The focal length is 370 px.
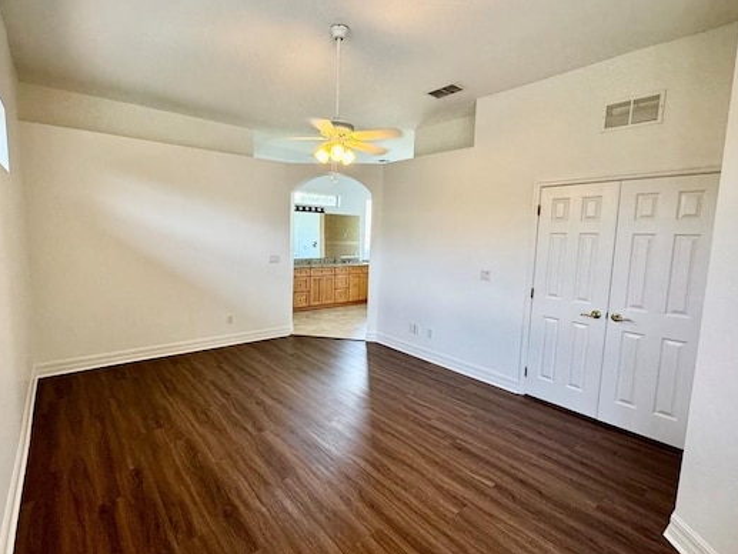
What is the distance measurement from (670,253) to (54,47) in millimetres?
5235

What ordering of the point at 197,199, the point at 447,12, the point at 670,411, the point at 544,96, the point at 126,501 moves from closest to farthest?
the point at 126,501
the point at 447,12
the point at 670,411
the point at 544,96
the point at 197,199

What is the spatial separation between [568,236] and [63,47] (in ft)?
15.4

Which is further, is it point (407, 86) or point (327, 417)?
point (407, 86)

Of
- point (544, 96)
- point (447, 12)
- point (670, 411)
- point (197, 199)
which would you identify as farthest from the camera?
point (197, 199)

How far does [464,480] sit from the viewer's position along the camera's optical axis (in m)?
2.43

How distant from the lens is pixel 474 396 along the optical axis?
12.3 ft

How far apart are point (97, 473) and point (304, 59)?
3.48 meters

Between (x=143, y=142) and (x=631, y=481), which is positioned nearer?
(x=631, y=481)

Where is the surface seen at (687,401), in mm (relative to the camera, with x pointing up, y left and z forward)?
(-927, -2347, 2946)

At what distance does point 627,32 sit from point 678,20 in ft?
0.90

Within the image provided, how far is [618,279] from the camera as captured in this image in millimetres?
3202

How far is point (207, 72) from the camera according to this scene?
3.32 metres

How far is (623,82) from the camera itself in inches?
122

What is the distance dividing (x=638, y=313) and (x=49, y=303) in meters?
5.51

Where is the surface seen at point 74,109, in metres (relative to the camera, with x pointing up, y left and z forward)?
(1.90, 3.35, 3.85)

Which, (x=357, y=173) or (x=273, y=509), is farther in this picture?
(x=357, y=173)

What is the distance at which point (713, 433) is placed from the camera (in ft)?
6.41

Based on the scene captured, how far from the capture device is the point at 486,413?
339 cm

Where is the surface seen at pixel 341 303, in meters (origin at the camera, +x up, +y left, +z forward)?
(-0.59, 0.65, 8.16)

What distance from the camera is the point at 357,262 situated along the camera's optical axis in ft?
29.0

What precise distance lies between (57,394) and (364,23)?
4121 mm

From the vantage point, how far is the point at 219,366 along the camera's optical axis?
412 centimetres
